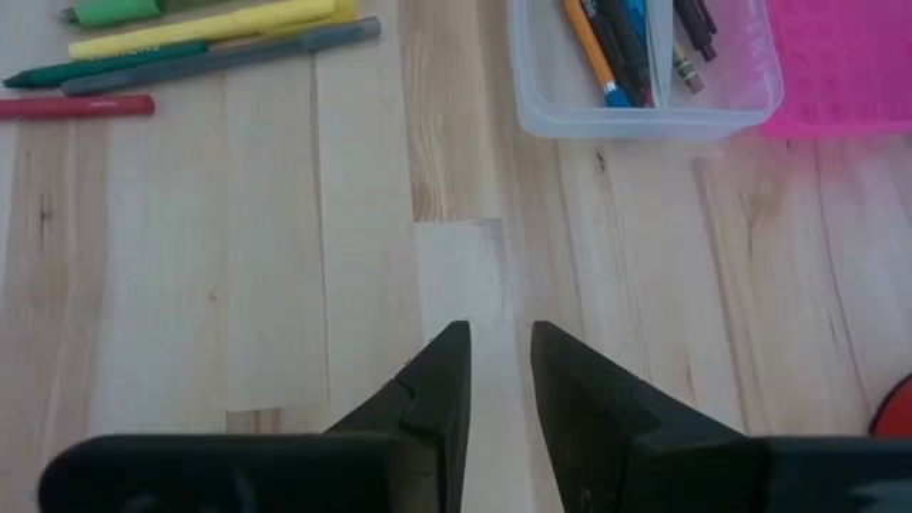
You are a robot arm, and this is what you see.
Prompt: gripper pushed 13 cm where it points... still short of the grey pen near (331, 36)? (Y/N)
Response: Y

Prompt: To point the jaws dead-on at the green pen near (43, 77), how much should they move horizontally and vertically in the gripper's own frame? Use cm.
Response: 20.1 cm left; 6.1 cm up

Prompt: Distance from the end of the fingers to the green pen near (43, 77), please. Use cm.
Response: 24.8 cm

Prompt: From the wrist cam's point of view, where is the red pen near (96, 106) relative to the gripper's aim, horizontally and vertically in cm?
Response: 17.8 cm left; 4.9 cm up

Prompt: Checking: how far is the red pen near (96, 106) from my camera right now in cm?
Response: 21.2 cm

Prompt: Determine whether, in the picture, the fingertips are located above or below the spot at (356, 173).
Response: below

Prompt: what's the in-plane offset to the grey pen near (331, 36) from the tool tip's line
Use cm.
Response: 7.6 cm left; 8.1 cm up

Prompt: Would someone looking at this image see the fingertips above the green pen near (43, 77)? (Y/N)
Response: N

